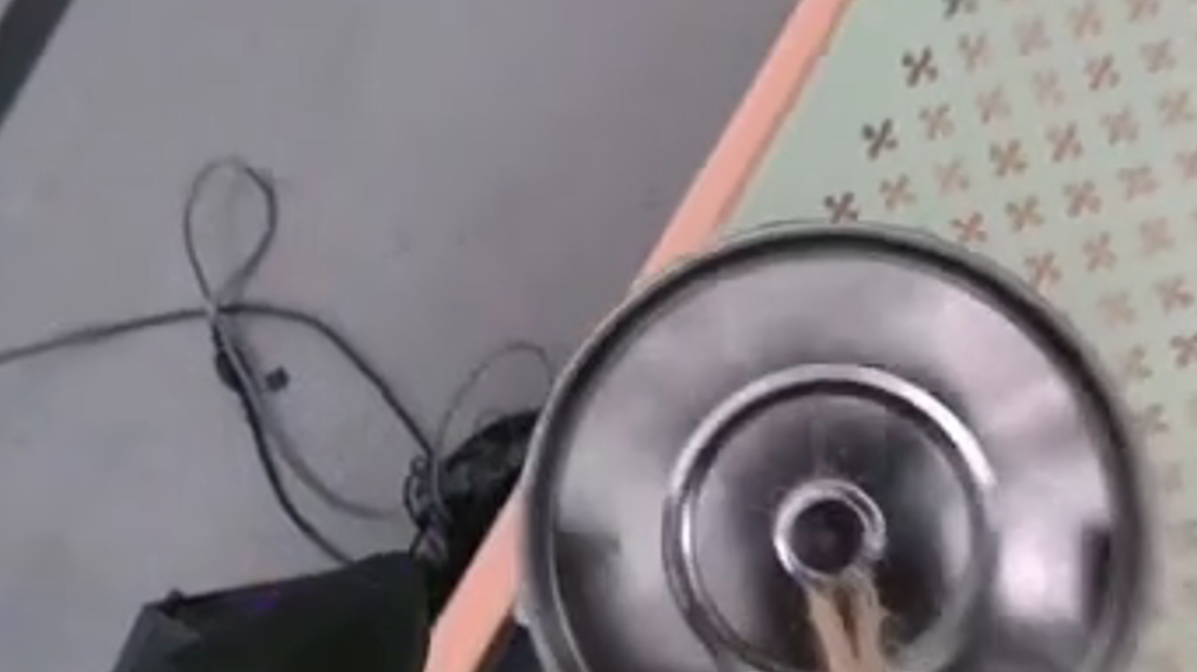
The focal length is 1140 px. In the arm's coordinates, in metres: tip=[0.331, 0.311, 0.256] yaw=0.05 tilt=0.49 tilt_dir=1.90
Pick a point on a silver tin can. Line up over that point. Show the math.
Silver tin can: at (831, 411)
Spot straight below the gripper: (866, 582)
Error right in the picture ≈ -0.001 m
Error up in the picture ≈ 0.022 m
Picture right, in the arm's axes = (cos(yaw), sin(yaw)) = (cos(0.05), sin(0.05)) = (0.999, 0.050)
Picture up, in the arm's axes = (-sin(yaw), cos(yaw)) = (-0.050, 0.999)
Move = error right · picture right + error up · picture up = -0.001 · (0.999, 0.050) + 0.022 · (-0.050, 0.999) = (-0.002, 0.022) m
Target = tip + move = (0.331, 0.311) + (-0.002, 0.022) = (0.329, 0.333) m
Distance to move = √((-0.002)² + 0.022²) = 0.022 m
Already lined up (within 0.02 m)? 0.022 ≥ 0.02, so no
